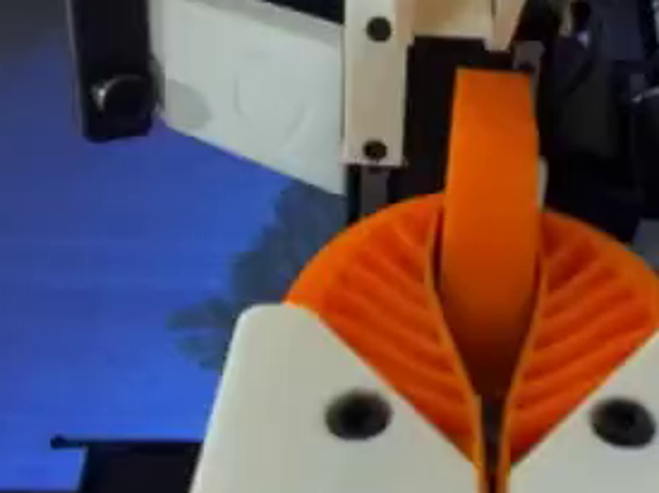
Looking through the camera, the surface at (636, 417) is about 11.4 centimeters away.
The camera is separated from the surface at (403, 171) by 28.3 centimeters.
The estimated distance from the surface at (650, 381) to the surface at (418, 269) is 4.2 centimeters.
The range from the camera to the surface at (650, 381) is 11.6 centimeters.
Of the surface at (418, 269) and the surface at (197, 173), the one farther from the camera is the surface at (197, 173).
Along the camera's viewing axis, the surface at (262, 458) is 11.3 centimeters out.
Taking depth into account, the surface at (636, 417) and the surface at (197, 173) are 299.3 centimeters apart.
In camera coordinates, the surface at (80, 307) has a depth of 288.5 centimeters.
